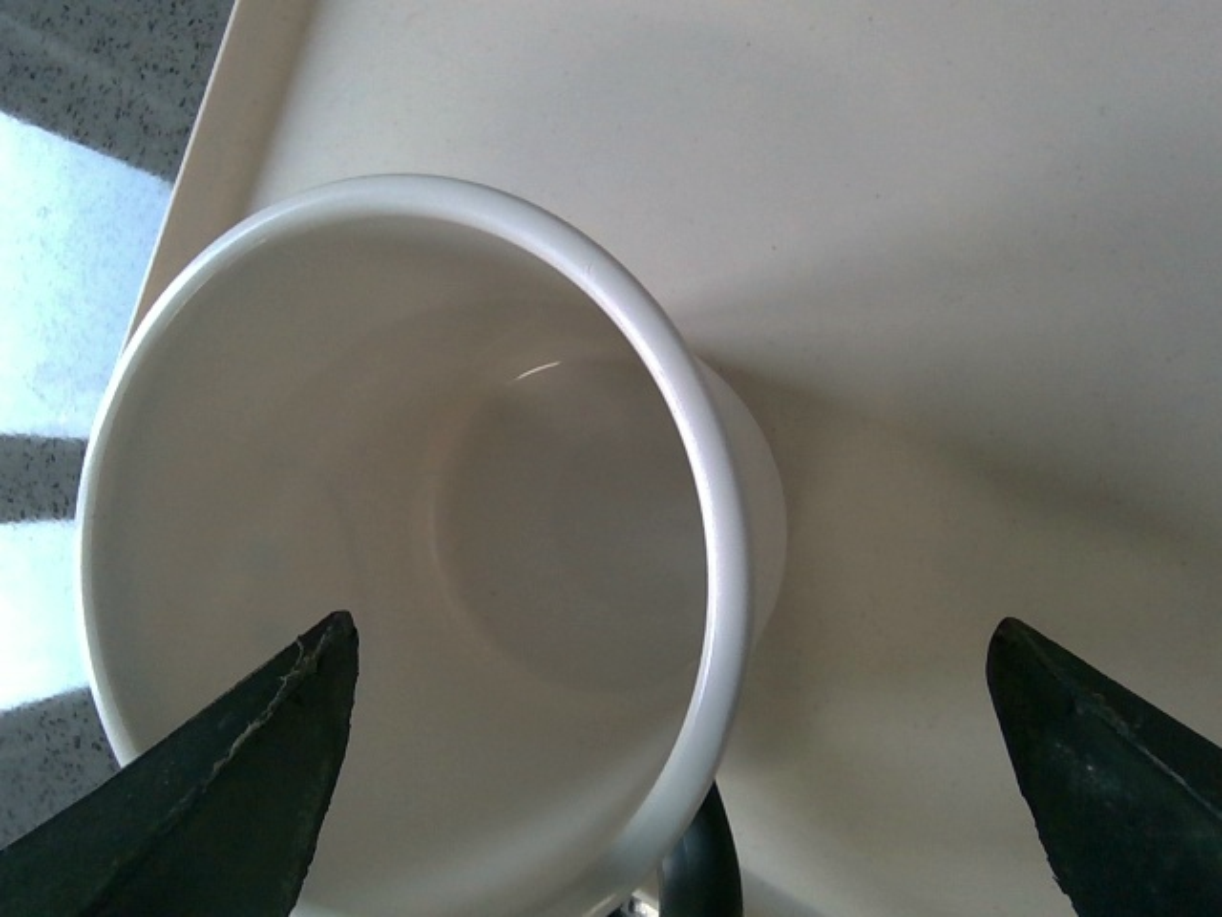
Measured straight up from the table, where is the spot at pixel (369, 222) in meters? 0.087
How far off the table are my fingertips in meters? 0.067
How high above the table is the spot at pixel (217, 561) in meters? 0.072
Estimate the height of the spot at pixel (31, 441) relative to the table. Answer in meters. 0.000
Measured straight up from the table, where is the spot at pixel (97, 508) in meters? 0.088
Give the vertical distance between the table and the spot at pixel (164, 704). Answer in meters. 0.082
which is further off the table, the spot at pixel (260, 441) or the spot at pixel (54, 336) spot at pixel (260, 441)
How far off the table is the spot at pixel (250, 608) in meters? 0.066
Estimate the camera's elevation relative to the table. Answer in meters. 0.165
